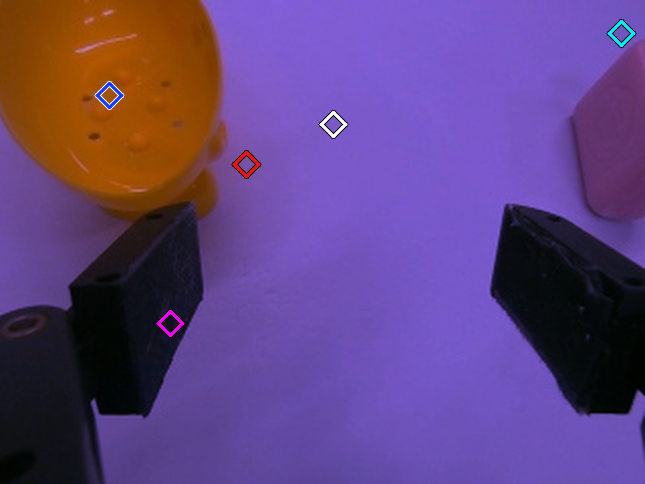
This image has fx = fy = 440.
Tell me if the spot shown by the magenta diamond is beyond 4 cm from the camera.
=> Yes
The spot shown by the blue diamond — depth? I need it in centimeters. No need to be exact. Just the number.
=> 18
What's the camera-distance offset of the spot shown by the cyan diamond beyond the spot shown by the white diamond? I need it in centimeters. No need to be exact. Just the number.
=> 8
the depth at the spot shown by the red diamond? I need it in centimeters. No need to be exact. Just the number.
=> 20
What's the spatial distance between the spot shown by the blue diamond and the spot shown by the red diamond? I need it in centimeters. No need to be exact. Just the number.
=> 6
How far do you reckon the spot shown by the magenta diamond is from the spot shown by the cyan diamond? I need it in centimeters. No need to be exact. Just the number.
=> 36
